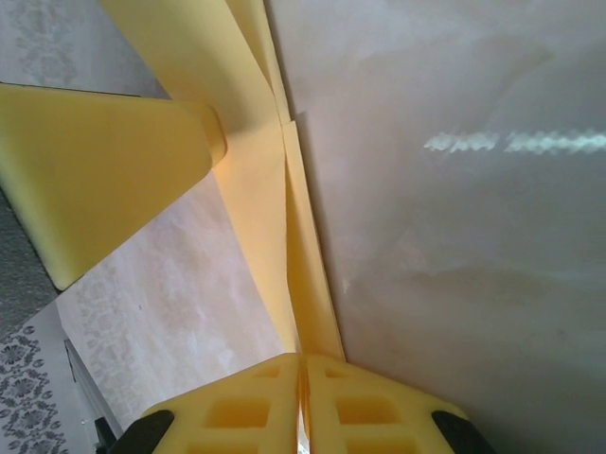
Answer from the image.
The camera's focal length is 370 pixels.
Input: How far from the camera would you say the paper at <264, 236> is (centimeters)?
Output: About 9.8 cm.
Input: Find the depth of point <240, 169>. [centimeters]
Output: About 9.9 cm.
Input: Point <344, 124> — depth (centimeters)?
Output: About 7.2 cm.
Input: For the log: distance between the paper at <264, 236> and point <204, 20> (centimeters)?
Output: About 5.7 cm.
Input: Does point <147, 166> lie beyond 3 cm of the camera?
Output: Yep.
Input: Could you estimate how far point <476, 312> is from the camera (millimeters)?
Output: About 61 mm.
